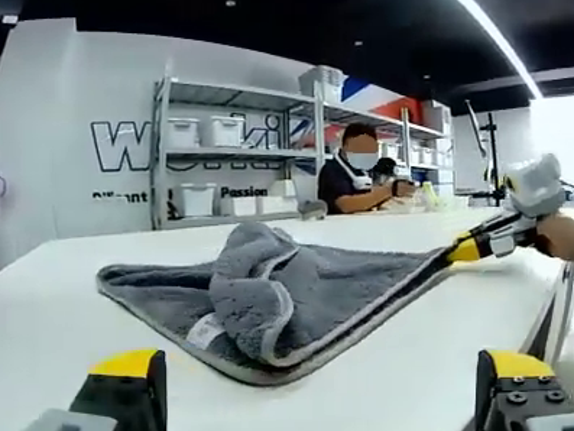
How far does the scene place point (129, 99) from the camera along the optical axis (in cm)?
266.4

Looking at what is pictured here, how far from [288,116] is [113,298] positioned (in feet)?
12.668

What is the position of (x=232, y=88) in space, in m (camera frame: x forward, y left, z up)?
(2.707, 0.552, 1.191)

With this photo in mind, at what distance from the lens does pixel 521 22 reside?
97.49 inches

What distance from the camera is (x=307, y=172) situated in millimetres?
3877

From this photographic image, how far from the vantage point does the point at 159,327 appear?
0.250m

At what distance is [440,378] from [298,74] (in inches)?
167.74

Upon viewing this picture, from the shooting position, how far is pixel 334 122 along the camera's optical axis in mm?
4081

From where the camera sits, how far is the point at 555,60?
119.76 inches

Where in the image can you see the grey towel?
[266, 298]

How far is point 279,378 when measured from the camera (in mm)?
176

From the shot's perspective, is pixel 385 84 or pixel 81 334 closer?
pixel 81 334

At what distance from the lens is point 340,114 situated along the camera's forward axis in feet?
12.257

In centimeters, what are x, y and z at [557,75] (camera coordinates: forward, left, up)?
(339.7, -471.9, 257.6)

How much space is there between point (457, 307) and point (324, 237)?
0.561 m

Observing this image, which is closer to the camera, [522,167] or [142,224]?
[522,167]

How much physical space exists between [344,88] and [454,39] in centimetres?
194.0

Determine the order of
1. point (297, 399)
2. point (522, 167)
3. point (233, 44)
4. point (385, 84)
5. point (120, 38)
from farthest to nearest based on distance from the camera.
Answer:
point (385, 84), point (233, 44), point (120, 38), point (522, 167), point (297, 399)
